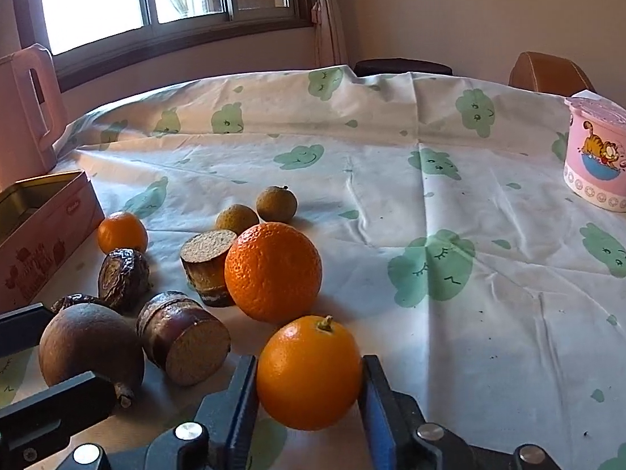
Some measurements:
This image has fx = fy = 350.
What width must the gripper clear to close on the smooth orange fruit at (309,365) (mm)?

approximately 33 millimetres

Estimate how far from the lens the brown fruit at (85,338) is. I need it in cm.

approximately 11.2 centimetres

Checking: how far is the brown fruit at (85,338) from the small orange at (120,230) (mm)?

approximately 111 millimetres

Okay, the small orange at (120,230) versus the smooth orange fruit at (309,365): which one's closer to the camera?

the smooth orange fruit

